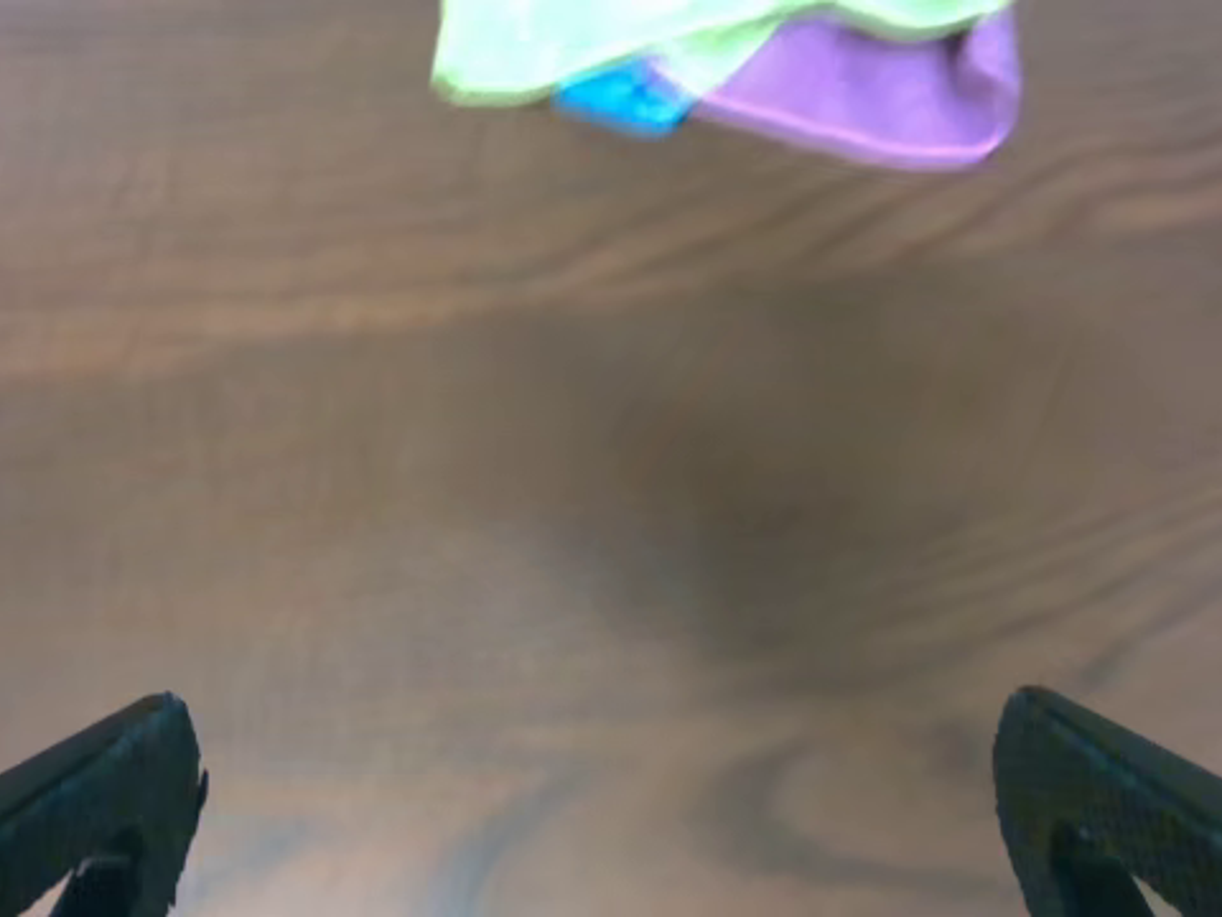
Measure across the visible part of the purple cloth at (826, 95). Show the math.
Physical span ≈ 13.6 cm
Opposite edges: (700, 100), (1018, 88)
Span in pixels = √((1018 − 700)² + (100 − 88)²) = 318 px
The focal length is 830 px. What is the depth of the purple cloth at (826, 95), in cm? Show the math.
Depth = focal length × physical span ÷ span in pixels = 830 × 13.6 ÷ 318 = 35.5 cm
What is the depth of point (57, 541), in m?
0.30
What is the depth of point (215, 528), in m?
0.30
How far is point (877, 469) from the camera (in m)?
0.31
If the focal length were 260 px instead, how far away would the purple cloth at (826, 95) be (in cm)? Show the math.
Depth = focal length × physical span ÷ span in pixels = 260 × 13.6 ÷ 318 = 11.1 cm
